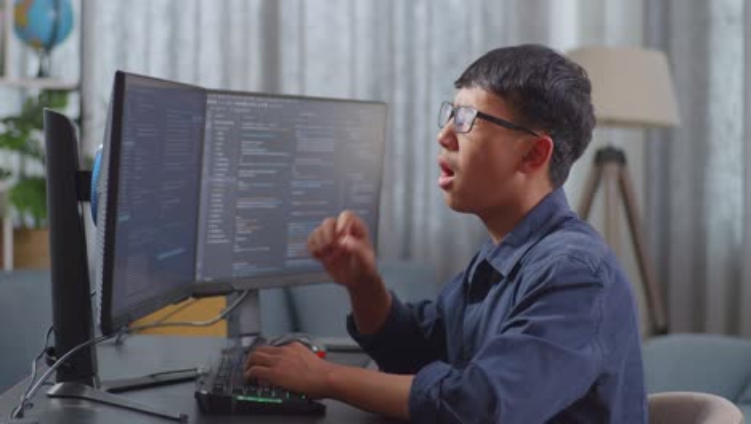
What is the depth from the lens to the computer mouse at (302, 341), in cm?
200.4
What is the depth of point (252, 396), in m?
1.58
